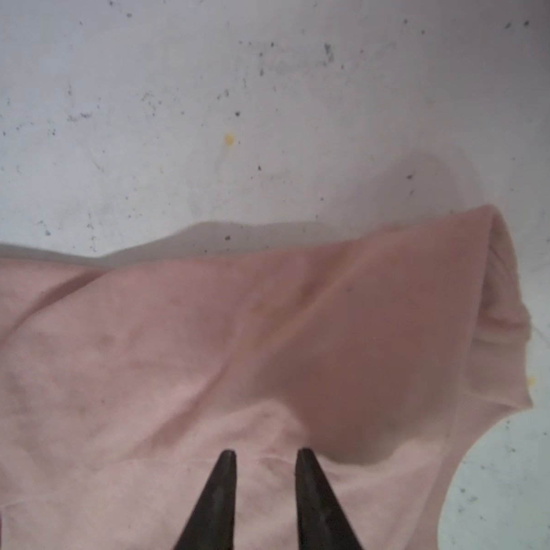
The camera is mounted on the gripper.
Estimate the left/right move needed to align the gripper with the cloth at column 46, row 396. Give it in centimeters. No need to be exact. Left by 9 centimeters
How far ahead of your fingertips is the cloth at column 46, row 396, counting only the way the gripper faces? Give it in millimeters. 38 millimeters
